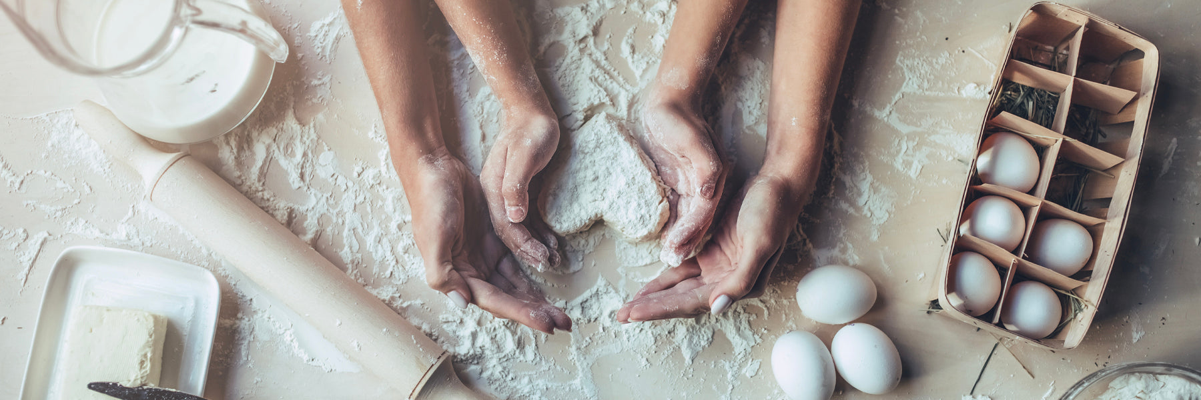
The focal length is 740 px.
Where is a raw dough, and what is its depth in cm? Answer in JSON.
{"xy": [604, 183], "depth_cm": 52.9}
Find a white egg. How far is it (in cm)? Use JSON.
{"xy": [835, 295], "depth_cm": 52.6}
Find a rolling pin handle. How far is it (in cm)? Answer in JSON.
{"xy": [124, 143], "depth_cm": 56.0}
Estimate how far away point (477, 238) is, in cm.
55.5
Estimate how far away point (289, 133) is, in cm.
59.5
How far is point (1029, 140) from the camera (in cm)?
53.2
